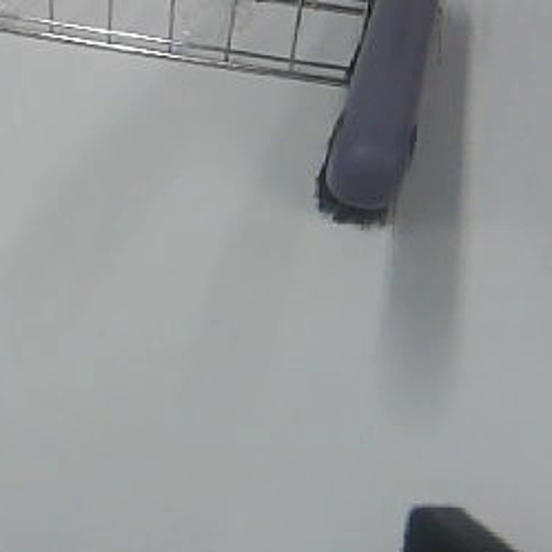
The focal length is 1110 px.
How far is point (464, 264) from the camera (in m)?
0.529
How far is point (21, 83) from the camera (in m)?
0.629
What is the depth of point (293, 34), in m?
0.671
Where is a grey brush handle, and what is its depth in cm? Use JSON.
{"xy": [386, 38], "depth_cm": 50.0}
